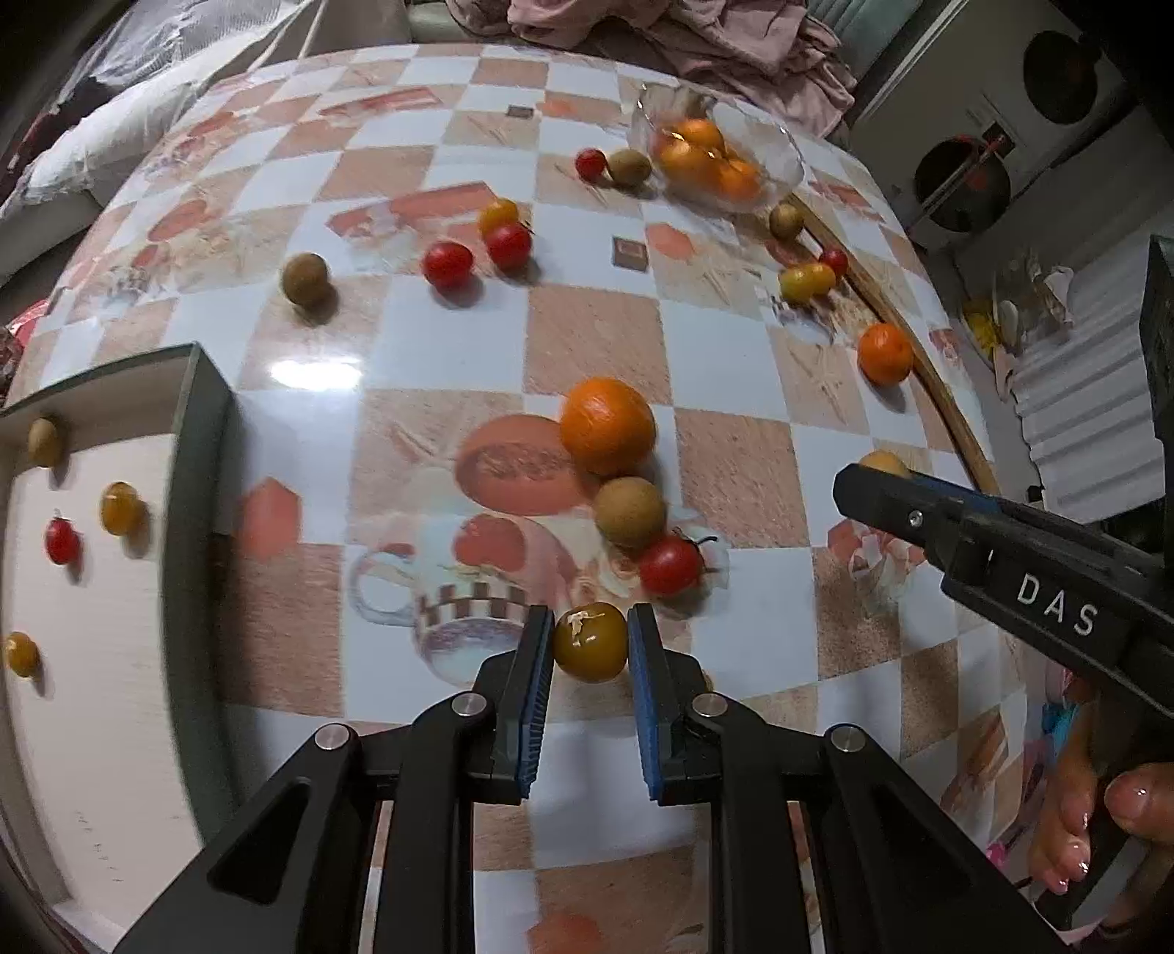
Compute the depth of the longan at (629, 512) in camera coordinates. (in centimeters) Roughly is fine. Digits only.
15
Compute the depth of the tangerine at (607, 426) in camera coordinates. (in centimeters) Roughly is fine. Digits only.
15
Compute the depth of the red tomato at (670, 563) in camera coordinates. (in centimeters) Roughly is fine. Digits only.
15
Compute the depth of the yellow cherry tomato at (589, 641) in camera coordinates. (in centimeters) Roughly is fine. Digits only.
12
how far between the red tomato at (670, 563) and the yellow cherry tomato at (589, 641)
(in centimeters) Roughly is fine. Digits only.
5
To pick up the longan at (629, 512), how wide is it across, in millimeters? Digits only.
24
